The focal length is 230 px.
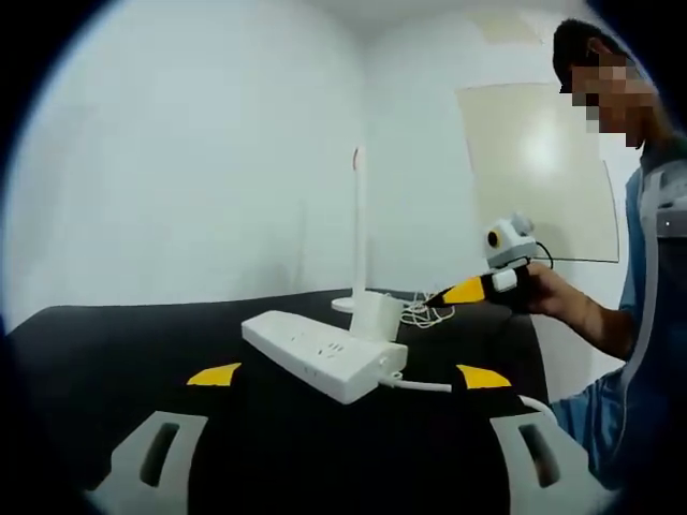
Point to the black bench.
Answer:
[118,354]

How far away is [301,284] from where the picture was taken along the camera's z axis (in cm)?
77.9

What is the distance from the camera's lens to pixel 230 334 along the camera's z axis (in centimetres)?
30.5

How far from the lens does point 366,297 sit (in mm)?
247

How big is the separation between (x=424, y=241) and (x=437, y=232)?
0.214 feet

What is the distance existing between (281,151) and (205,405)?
776mm

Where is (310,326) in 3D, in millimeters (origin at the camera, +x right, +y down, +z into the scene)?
(-46, 74, 262)

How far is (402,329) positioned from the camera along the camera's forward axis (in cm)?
37.5

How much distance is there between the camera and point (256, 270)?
2.110ft

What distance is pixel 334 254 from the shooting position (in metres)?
0.901

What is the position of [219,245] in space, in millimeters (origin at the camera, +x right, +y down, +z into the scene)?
(-352, -52, 548)

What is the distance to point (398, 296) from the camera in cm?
75.8

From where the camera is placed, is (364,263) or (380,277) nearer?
(364,263)

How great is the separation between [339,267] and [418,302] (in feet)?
1.355

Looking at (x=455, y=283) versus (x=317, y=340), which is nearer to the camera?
(x=317, y=340)

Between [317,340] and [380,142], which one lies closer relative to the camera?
[317,340]

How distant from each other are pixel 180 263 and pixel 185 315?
0.613ft

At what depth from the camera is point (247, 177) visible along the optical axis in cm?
59.7
